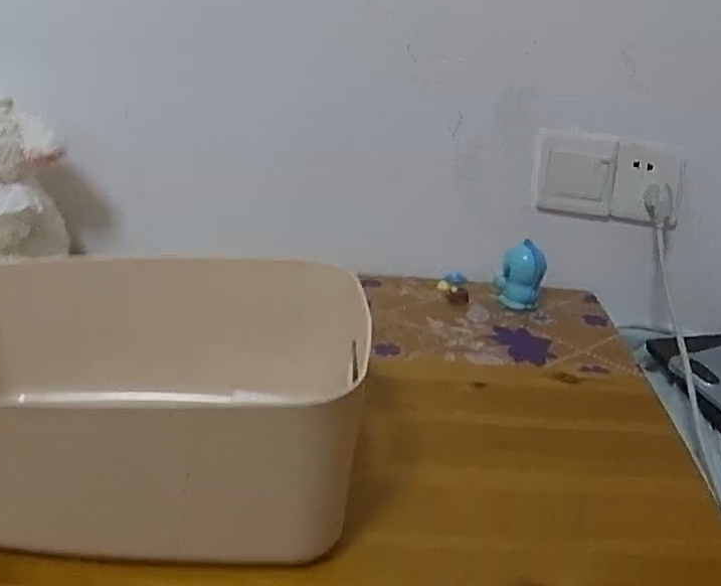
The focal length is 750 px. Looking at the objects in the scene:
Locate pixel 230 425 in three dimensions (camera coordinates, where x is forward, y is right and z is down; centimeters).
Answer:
(33.8, -5.9, 6.1)

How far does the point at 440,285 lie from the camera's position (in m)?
0.756

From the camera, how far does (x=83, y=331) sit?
20.50 inches

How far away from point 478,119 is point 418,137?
2.55 inches

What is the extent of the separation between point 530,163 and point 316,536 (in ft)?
1.693

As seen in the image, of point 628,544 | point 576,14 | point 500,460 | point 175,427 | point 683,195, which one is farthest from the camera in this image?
point 683,195

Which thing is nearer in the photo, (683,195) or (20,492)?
(20,492)

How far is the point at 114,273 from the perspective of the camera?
51.1 centimetres

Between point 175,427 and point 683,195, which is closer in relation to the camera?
point 175,427

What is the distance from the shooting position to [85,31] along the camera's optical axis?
70.8cm

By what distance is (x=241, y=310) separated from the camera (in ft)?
1.723

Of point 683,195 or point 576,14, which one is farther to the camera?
point 683,195

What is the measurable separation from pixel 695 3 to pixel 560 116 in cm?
20.6

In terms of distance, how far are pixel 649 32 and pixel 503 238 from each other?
0.280 meters

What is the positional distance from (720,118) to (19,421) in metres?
0.754

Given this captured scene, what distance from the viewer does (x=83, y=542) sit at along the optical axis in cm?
36.7

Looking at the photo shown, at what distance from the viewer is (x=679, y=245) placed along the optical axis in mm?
809

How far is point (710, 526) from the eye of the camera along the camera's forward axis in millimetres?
454

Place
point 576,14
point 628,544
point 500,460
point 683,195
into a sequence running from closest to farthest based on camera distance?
point 628,544, point 500,460, point 576,14, point 683,195

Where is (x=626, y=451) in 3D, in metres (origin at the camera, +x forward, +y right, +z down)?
(0.531, 0.203, 0.110)

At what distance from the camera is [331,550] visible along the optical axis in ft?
1.356

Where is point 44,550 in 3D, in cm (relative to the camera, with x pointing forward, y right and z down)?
(37.2, -17.3, 14.1)

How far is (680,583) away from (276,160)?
0.555m
